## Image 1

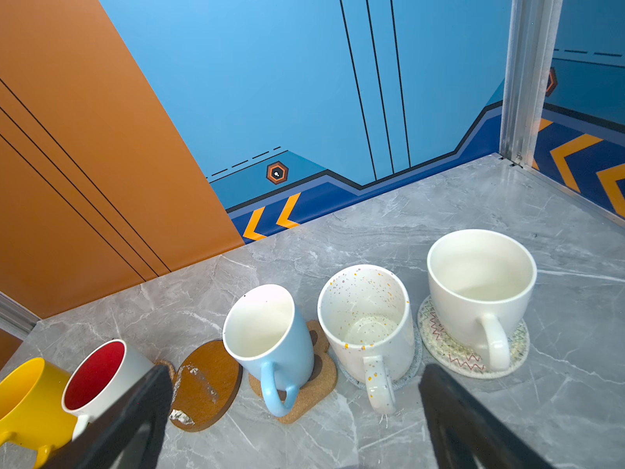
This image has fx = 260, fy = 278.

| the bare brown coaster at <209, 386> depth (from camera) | 355 mm |
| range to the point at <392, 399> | 221 mm |
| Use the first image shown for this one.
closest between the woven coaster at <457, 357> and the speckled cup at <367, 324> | The woven coaster |
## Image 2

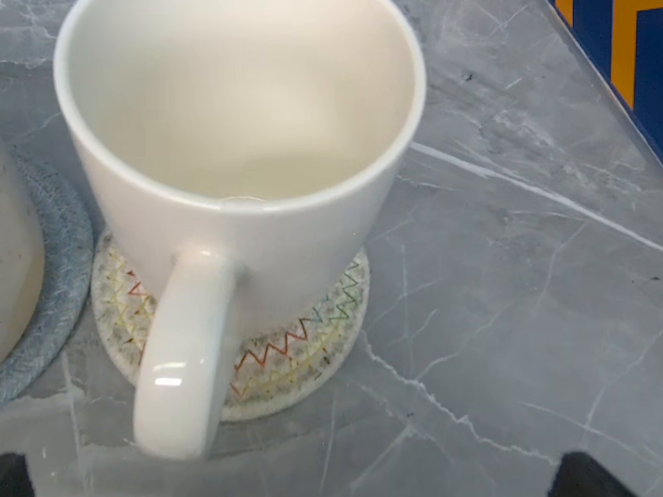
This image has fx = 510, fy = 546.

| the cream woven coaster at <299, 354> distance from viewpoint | 190 mm |
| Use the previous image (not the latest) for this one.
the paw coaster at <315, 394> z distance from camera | 313 mm |
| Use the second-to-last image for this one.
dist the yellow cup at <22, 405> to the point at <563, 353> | 604 mm |
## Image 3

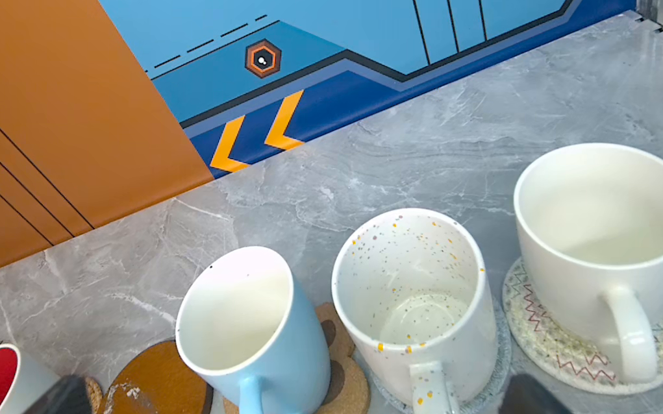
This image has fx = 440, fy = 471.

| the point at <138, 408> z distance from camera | 383 mm |
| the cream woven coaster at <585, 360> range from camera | 301 mm |
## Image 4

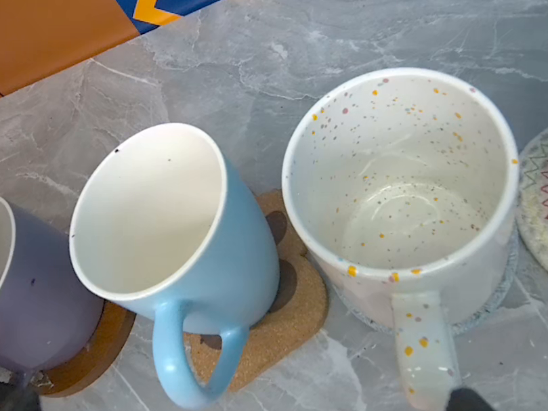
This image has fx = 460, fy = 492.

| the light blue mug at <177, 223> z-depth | 260 mm |
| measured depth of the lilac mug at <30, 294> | 250 mm |
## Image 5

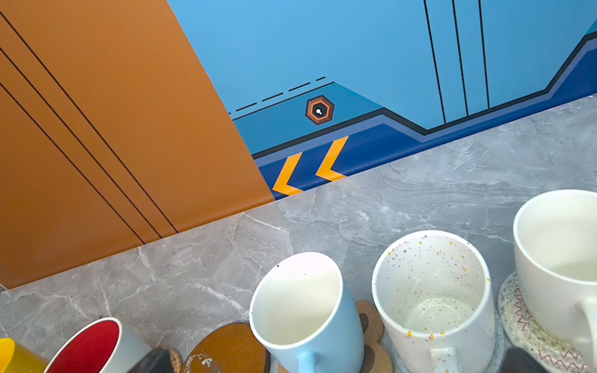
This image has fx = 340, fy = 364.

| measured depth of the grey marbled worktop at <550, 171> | 398 mm |
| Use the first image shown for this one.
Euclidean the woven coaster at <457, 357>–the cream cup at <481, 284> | 78 mm |
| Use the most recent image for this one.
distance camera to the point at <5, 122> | 570 mm |
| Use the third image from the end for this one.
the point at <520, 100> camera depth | 473 mm |
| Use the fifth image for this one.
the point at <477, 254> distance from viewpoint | 253 mm |
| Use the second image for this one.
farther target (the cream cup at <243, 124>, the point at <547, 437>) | The point at <547, 437> |
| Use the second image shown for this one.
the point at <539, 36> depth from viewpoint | 308 mm |
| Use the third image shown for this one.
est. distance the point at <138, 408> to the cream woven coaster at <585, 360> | 340 mm |
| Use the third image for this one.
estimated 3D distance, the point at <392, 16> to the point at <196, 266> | 350 mm |
